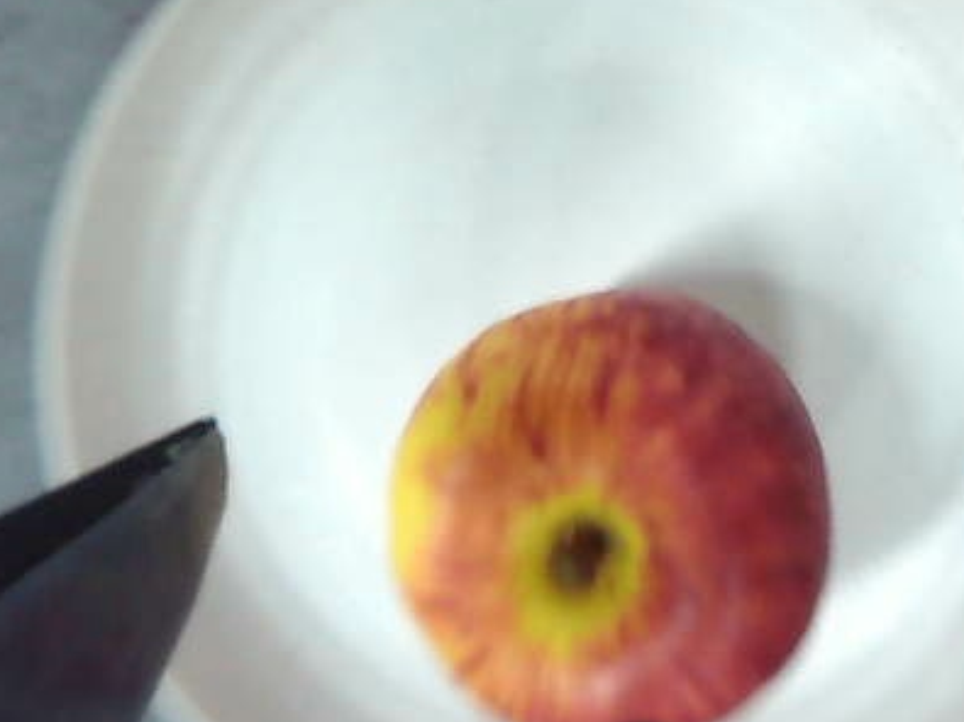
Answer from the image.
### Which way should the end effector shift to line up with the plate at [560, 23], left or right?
Left

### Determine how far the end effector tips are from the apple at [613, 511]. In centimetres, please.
Approximately 2.8 cm

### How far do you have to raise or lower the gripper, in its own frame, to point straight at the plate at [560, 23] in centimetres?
Up: 3.4 cm

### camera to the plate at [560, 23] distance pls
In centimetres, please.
Approximately 21.7 cm

